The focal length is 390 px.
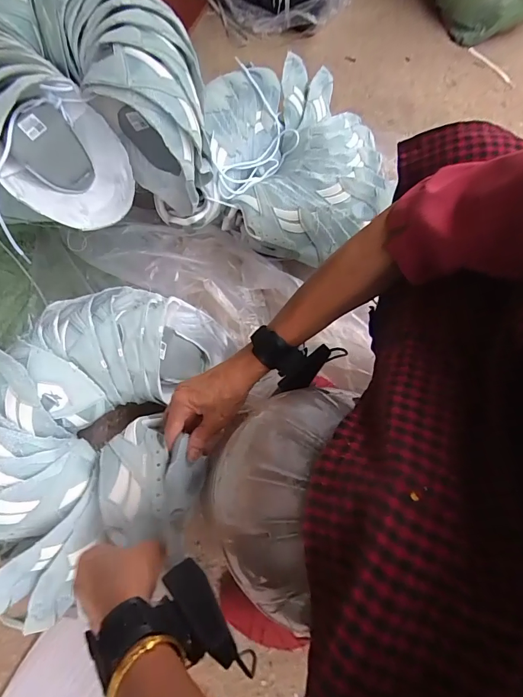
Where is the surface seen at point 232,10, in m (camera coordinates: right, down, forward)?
(-0.076, -0.824, 0.880)

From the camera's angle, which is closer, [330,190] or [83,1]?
[83,1]

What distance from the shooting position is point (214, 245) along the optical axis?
690 millimetres

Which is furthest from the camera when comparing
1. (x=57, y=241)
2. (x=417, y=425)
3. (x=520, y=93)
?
(x=520, y=93)

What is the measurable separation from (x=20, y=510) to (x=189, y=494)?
189 mm

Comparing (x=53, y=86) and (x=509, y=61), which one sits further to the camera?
(x=509, y=61)

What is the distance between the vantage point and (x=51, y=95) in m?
0.456

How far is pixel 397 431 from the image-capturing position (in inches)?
10.15

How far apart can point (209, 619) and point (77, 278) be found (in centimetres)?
53.2

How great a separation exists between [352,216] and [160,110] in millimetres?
371

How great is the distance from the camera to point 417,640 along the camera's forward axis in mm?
219

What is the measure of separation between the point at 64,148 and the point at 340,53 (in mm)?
798

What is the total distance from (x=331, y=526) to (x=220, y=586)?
1.277 feet

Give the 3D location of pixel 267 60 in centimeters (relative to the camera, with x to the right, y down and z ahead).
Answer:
(0.9, -73.1, 93.1)

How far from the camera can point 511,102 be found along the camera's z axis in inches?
38.28

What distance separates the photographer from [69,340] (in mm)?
474

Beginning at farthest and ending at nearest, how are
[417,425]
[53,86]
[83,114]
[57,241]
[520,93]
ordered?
[520,93], [57,241], [83,114], [53,86], [417,425]

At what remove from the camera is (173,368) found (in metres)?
0.571

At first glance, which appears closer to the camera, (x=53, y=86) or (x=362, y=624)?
(x=362, y=624)

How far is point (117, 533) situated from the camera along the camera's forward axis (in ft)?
1.390

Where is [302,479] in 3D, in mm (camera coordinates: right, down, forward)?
(26, 90, 281)

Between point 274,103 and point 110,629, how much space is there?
758 millimetres

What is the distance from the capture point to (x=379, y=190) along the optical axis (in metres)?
0.685
